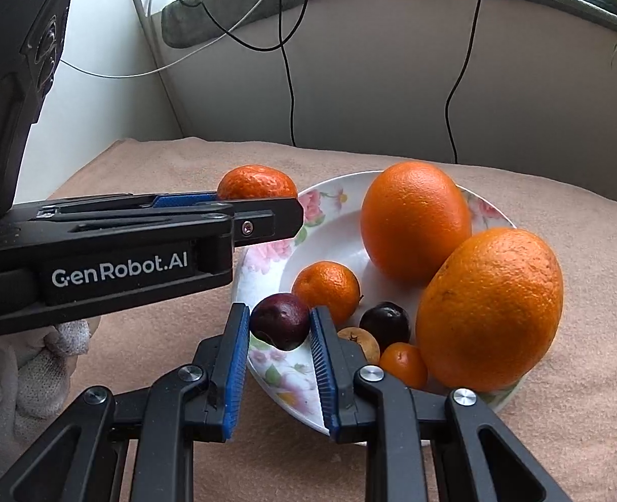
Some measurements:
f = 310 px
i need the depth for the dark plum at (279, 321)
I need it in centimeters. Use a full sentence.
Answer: From where the picture was taken, the dark plum at (279, 321) is about 11.1 centimeters away.
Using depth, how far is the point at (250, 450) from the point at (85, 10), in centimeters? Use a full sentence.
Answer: The actual distance between the point at (250, 450) and the point at (85, 10) is close to 58.0 centimeters.
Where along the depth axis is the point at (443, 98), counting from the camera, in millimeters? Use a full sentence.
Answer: Relative to the camera, the point at (443, 98) sits at a depth of 338 millimeters.
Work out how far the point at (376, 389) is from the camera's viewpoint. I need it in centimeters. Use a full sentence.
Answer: The point at (376, 389) has a depth from the camera of 7.3 centimeters.
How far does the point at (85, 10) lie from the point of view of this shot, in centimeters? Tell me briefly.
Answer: The point at (85, 10) is at a depth of 27.5 centimeters.
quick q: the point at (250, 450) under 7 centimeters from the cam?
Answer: No
